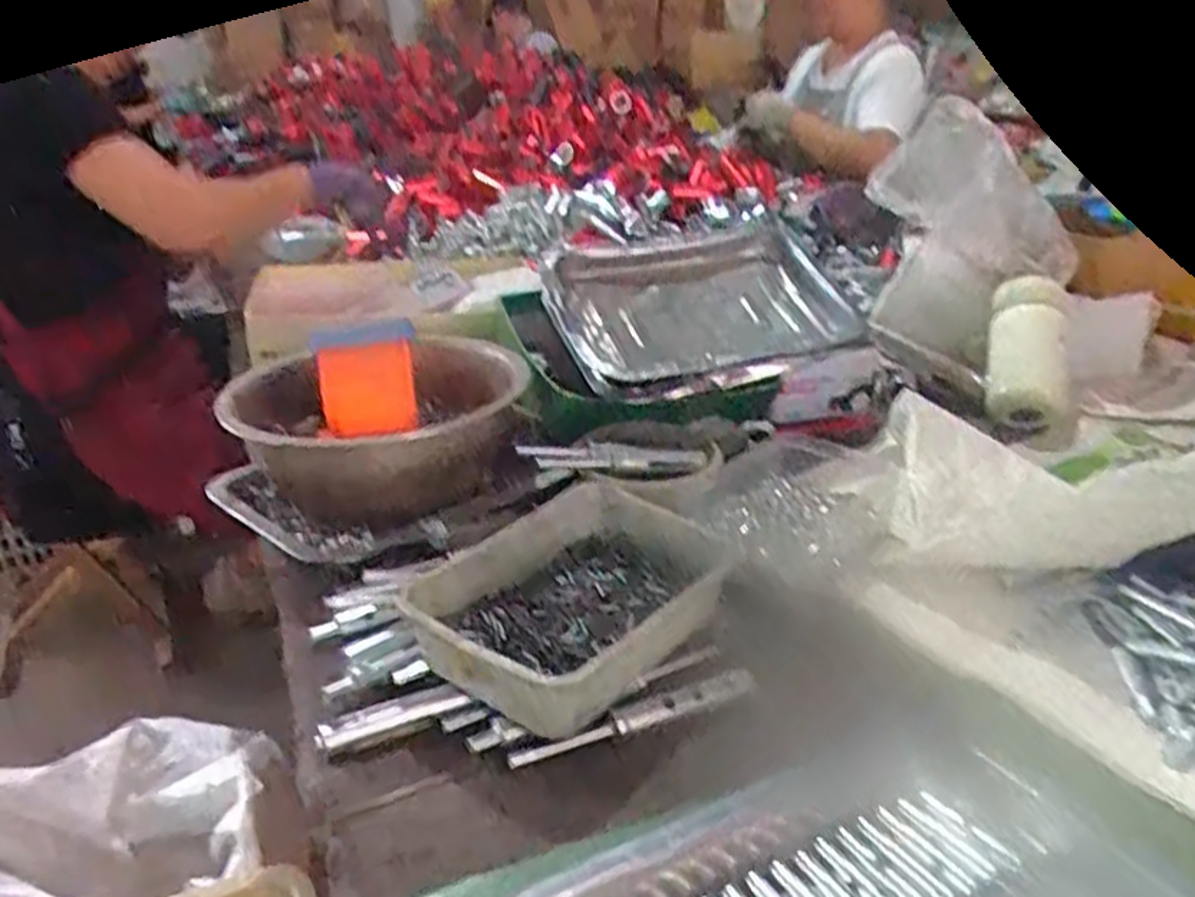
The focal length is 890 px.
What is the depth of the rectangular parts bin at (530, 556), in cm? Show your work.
Edge pixels: (447, 682), (705, 530)
Real size ≈ 17.4 cm
Size in pixels = √((705 - 447)² + (682 - 530)²) = 299 px
Distance = focal length × real size / size in pixels = 890 × 17.4 / 299 = 51.8 cm
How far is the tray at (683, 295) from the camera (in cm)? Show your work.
Edge pixels: (559, 334), (840, 291)
Real size ≈ 25.5 cm
Size in pixels = √((840 - 559)² + (334 - 291)²) = 284 px
Distance = focal length × real size / size in pixels = 890 × 25.5 / 284 = 79.9 cm
